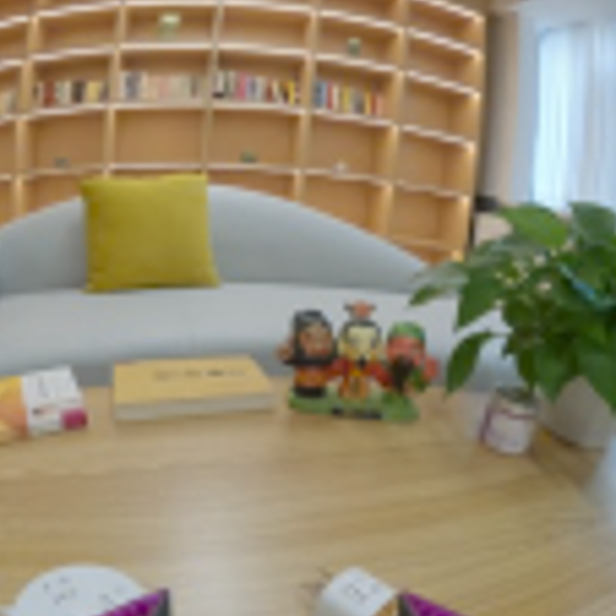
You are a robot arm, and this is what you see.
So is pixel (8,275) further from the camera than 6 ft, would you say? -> No.
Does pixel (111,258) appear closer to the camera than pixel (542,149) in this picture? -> Yes.
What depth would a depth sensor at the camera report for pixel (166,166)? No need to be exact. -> Around 9 ft.
